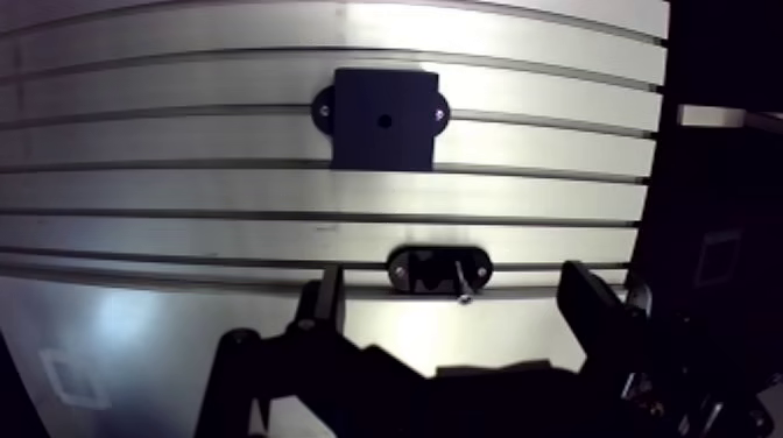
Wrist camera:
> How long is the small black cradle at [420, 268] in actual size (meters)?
0.105 meters.
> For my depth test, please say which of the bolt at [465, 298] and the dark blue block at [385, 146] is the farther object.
The bolt.
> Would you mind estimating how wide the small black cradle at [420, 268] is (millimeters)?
48 millimeters.
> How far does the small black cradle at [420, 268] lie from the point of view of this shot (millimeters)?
424 millimeters.
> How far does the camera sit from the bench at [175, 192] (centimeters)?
39.9 centimeters.
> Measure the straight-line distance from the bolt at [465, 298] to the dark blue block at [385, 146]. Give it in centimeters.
18.5 centimeters.
